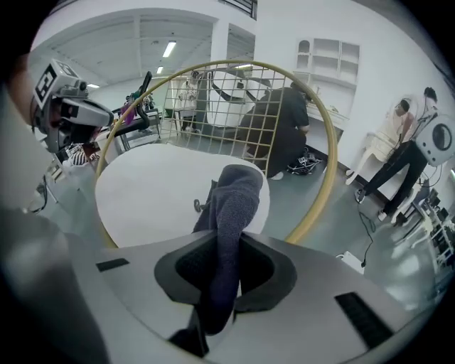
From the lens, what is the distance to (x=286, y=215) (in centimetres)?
68.6

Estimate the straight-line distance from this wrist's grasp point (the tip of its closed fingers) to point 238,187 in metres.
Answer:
0.048

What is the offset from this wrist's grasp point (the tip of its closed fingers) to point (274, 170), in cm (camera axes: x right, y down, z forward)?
(43.4, -13.3, 84.5)

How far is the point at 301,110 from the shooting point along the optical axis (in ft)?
2.248

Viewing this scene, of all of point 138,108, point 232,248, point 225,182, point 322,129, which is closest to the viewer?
point 232,248

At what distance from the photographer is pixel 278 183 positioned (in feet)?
3.111

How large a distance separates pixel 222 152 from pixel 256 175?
4.375ft

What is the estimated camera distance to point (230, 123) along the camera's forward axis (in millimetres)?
1477

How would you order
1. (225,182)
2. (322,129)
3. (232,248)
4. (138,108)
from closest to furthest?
(232,248) → (225,182) → (138,108) → (322,129)

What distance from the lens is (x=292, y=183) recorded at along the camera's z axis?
95.1 cm

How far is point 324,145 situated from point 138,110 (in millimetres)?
2623

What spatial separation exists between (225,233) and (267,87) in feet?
7.522

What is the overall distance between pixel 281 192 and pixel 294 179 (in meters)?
0.299

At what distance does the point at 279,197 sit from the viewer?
31.77 inches

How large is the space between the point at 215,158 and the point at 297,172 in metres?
1.082

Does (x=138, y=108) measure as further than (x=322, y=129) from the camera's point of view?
No

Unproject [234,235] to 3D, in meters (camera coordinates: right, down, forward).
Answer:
(0.005, 0.048, 0.084)

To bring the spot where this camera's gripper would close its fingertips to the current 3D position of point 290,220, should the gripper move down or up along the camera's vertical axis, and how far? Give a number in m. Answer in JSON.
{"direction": "down", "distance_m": 0.229}

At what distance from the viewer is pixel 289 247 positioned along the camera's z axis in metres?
0.071

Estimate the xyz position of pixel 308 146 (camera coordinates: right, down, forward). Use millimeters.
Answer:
(1465, -592, 1684)

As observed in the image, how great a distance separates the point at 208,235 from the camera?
3.40 inches

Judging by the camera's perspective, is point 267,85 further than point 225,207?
Yes

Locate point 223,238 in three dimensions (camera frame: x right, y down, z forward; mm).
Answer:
(-4, 50, 84)

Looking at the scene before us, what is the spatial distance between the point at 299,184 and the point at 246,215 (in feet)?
3.558

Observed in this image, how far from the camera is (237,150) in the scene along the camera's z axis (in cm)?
146.9

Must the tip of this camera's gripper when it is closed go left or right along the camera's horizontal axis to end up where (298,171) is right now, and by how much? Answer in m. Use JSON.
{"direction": "right", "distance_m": 0.764}
